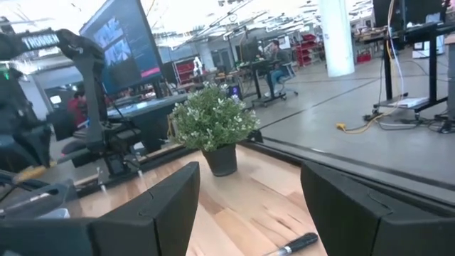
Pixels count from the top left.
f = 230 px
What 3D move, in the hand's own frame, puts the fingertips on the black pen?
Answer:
8.5 centimeters to the right, 19.6 centimeters down and 13.7 centimeters forward to get there.
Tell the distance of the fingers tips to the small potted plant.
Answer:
My estimate: 39.0 centimeters.
